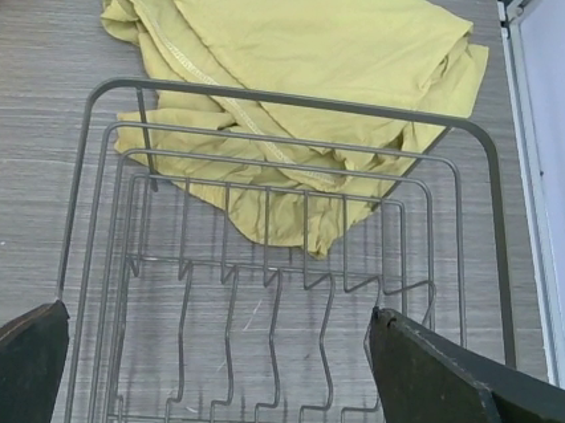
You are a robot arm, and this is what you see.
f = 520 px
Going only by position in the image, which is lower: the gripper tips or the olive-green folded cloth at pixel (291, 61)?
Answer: The gripper tips.
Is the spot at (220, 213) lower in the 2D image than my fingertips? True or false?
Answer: False.
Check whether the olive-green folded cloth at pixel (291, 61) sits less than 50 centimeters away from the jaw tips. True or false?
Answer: True.
